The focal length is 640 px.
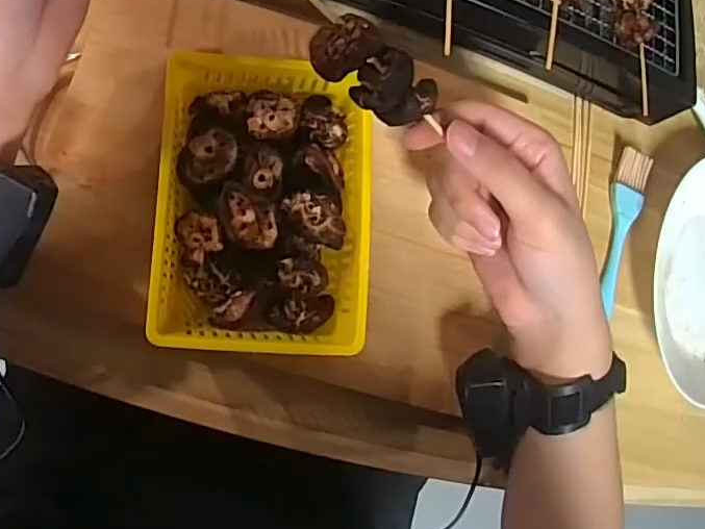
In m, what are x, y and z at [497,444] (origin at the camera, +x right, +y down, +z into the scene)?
(0.104, 0.119, 0.414)

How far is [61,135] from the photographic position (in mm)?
360

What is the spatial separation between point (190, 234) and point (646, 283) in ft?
1.25

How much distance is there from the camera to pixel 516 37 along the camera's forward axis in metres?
0.46

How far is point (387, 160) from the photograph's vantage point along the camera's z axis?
42.2 centimetres

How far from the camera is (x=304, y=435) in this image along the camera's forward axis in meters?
0.41

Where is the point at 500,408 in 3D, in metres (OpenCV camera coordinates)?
(0.096, 0.089, 0.385)

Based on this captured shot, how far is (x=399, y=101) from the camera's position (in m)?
0.29

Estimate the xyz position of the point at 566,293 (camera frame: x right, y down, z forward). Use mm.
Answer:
(118, 19, 336)

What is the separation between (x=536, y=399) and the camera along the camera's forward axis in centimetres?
38.7

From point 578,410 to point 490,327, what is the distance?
9.3 centimetres

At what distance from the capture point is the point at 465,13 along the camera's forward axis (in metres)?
0.44

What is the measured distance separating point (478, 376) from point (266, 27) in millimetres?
259

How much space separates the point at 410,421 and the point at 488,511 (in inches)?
4.15

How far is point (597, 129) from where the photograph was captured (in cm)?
49.3

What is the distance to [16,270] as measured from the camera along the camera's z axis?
11.97 inches
